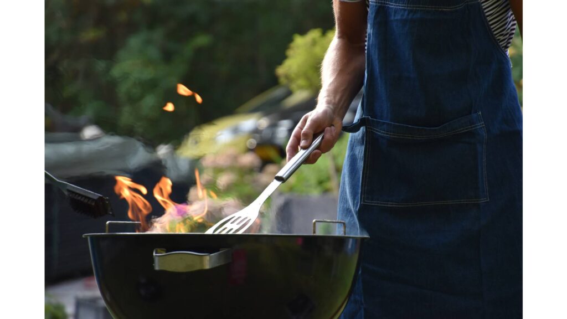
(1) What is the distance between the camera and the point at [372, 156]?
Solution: 203.2 cm
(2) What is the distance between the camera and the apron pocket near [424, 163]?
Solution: 198.7 cm
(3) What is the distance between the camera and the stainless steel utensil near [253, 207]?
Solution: 184.6 cm
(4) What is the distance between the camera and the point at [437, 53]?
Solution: 200.5 cm
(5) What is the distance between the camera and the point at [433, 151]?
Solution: 199.0 cm
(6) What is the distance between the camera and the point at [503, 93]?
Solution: 203.8 cm
